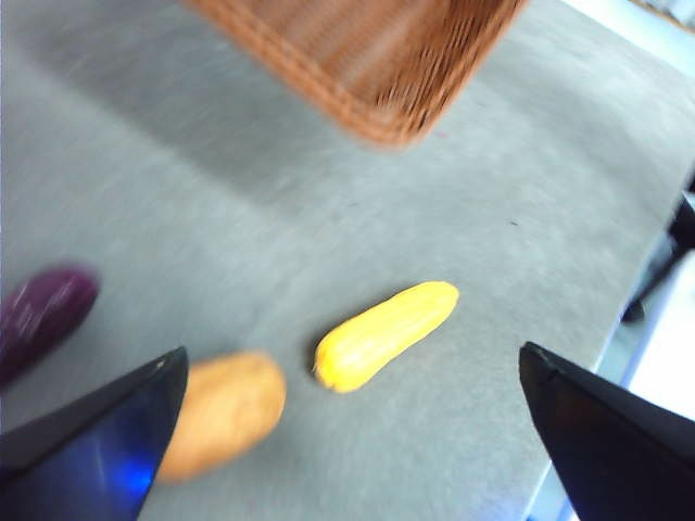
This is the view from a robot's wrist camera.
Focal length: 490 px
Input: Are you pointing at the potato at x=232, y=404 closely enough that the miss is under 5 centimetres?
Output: no
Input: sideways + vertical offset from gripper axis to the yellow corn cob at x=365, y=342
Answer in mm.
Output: right 7 millimetres; down 105 millimetres
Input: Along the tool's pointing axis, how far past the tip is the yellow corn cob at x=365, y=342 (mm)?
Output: roughly 193 millimetres
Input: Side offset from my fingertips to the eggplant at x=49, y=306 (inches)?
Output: left 7.8 inches
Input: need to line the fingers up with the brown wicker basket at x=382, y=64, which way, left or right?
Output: right
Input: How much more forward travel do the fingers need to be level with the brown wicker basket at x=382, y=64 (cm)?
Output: roughly 33.4 centimetres
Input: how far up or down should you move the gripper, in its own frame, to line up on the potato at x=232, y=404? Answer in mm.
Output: down 108 millimetres
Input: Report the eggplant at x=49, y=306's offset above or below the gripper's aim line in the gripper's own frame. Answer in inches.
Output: down 2.6 inches
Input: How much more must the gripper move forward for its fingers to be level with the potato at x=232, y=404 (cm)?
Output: roughly 12.7 centimetres
